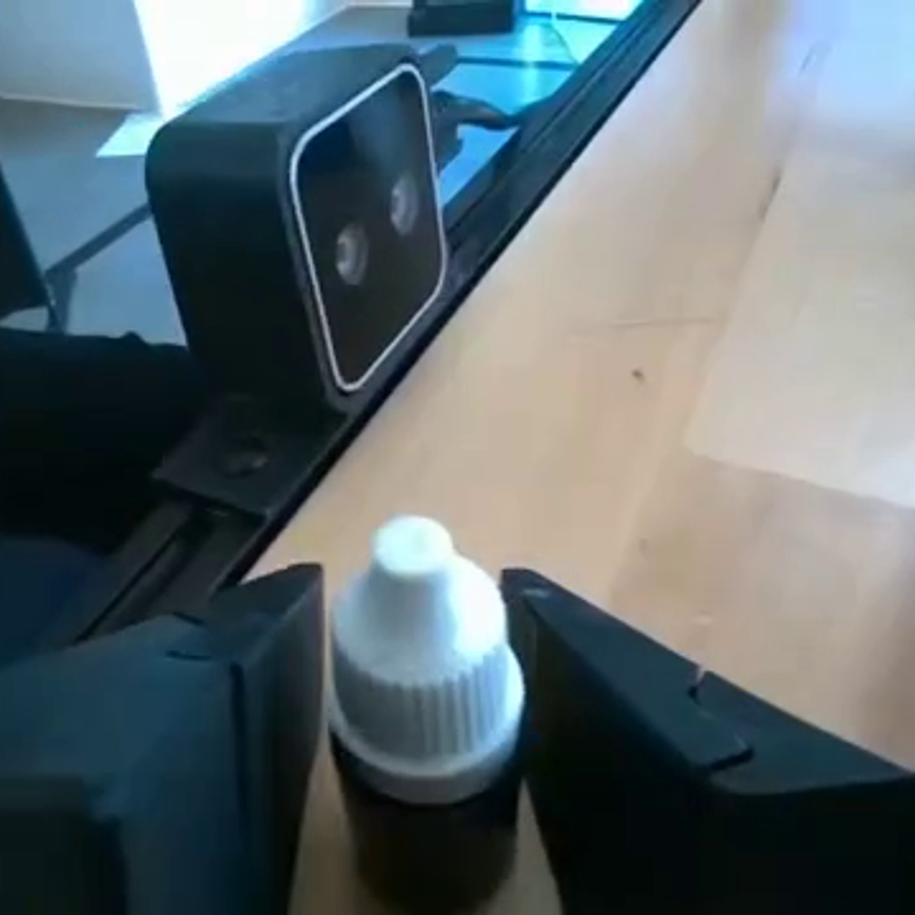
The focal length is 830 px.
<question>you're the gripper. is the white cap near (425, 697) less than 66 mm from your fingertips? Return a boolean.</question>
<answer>True</answer>
